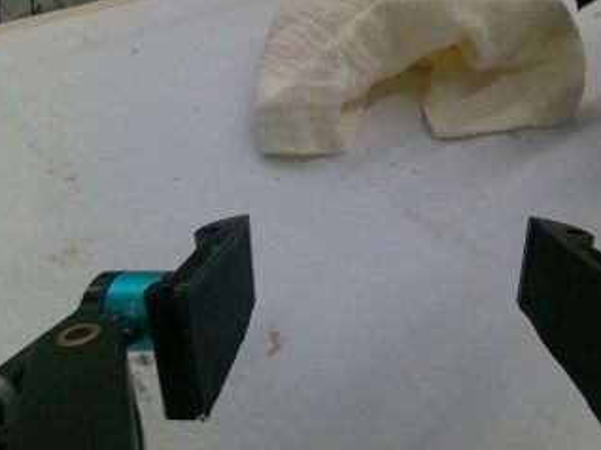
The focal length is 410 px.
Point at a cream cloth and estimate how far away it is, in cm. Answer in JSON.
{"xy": [499, 48], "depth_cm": 23.8}
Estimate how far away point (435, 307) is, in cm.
17.4
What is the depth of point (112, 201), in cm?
21.0
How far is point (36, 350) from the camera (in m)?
0.06
